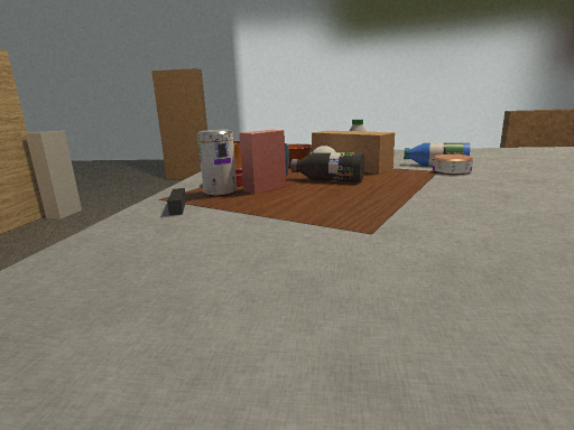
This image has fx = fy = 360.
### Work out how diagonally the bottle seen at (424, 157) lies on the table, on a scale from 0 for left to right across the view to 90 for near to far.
20 degrees

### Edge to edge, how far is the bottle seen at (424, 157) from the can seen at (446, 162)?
0.5 inches

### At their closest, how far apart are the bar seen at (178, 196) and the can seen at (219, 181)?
1.7 inches

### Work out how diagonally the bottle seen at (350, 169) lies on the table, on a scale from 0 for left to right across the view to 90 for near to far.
20 degrees

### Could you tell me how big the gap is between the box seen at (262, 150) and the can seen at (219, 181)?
0.5 inches

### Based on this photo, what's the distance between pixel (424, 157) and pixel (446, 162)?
4.2 inches

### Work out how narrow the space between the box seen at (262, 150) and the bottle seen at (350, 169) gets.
1.9 inches

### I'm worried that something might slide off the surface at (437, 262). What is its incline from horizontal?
0 degrees

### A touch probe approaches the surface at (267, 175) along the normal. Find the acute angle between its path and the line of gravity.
90 degrees

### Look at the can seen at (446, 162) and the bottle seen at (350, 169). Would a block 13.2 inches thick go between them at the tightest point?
no

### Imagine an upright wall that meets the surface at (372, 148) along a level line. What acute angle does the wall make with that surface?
0 degrees

